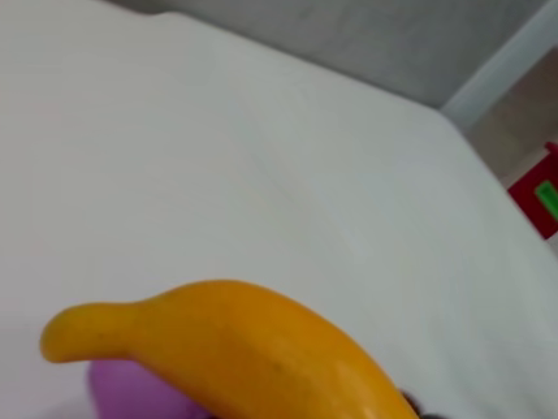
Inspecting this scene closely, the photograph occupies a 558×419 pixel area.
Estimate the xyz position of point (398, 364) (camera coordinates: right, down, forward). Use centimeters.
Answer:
(7.0, 9.2, 47.2)

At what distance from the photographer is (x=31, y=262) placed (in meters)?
0.330

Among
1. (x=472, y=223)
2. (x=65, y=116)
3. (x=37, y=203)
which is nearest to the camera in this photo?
(x=37, y=203)

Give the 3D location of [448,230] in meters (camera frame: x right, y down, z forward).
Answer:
(0.139, 0.018, 0.669)

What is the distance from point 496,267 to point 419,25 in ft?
0.780

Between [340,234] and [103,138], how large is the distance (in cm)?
18.2

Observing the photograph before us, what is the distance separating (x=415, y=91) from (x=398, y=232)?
28.4 cm

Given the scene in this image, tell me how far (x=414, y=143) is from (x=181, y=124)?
324 millimetres

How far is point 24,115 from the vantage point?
39.5cm

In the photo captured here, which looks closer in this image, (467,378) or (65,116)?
(65,116)

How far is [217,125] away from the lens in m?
0.527

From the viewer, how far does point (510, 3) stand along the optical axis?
2.617ft

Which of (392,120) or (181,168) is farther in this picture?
(392,120)

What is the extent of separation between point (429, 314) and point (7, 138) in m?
0.305

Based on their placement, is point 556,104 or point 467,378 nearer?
point 467,378

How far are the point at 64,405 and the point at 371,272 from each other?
27.7 centimetres

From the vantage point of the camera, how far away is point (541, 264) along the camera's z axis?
2.491 feet

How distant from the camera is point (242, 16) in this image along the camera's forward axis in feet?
2.106

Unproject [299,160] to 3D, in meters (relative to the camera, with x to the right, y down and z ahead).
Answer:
(0.015, -0.035, 0.574)

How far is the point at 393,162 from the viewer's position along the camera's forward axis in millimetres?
695

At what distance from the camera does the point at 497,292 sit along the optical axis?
2.123ft

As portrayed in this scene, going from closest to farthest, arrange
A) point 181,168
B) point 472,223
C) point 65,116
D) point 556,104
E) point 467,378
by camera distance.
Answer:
1. point 65,116
2. point 181,168
3. point 467,378
4. point 472,223
5. point 556,104

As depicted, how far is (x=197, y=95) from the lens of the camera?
0.536 meters
